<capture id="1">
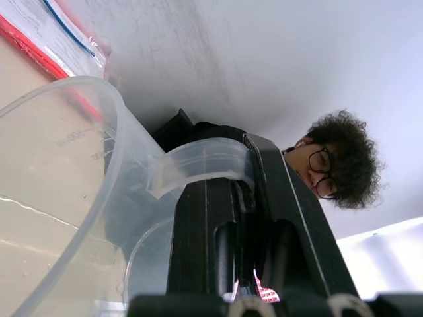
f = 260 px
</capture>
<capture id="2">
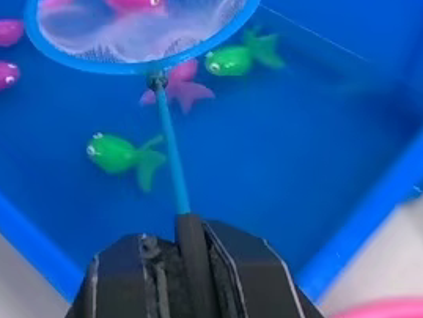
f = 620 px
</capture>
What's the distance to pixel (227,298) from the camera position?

0.070 meters

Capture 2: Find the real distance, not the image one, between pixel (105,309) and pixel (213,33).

0.151 meters

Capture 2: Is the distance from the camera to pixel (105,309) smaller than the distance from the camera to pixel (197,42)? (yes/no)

Yes

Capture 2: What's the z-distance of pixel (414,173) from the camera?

0.209 meters

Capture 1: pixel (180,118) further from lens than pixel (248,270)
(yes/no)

Yes

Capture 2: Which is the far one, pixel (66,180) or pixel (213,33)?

Pixel (66,180)

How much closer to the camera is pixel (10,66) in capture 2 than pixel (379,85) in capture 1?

0.498 meters

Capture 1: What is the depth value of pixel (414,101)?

0.851 meters

